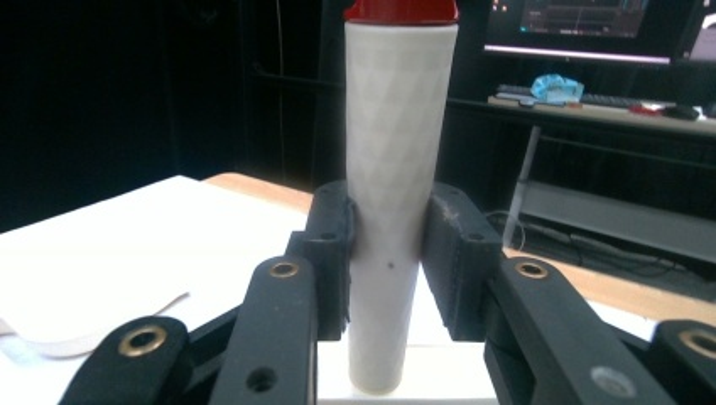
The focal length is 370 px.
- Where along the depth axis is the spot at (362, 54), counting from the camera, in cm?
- About 8.0 cm.
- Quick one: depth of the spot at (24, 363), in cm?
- About 24.1 cm from the camera.
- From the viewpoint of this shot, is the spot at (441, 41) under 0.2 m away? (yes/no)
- yes
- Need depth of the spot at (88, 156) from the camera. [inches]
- Estimated at 41.9 in.
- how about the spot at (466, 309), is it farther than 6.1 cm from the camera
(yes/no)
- yes
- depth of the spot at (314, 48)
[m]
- It's roughly 1.343 m from the lens.
